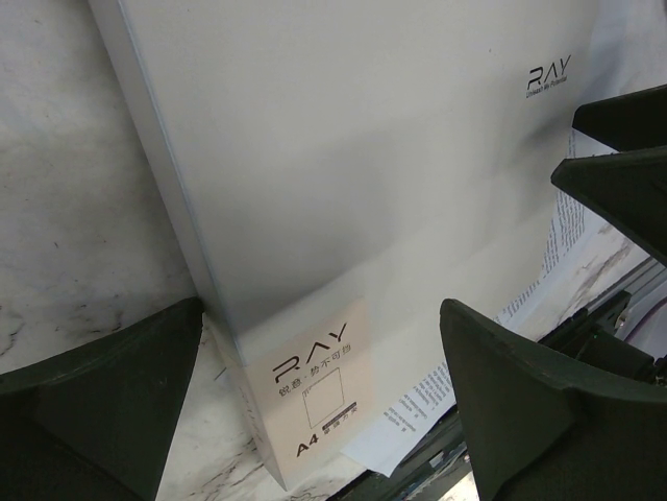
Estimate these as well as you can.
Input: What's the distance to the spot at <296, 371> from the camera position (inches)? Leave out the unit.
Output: 6.6
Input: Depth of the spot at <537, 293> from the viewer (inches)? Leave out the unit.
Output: 13.2
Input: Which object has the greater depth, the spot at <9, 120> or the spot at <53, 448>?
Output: spot at <9, 120>
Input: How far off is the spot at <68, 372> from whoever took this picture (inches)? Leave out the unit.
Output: 3.2
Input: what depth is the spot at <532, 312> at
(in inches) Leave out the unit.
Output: 13.7
